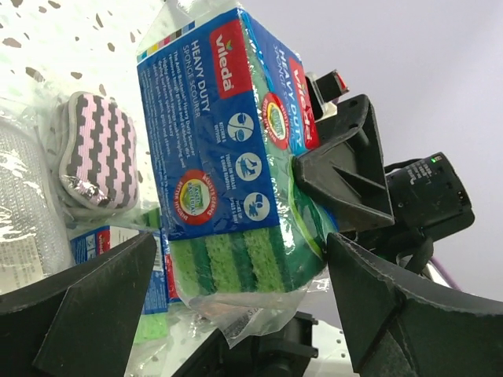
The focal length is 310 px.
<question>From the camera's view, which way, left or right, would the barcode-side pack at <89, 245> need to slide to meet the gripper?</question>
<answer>Right.</answer>
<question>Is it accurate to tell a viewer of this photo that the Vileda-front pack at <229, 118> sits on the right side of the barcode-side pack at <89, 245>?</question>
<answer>Yes.</answer>
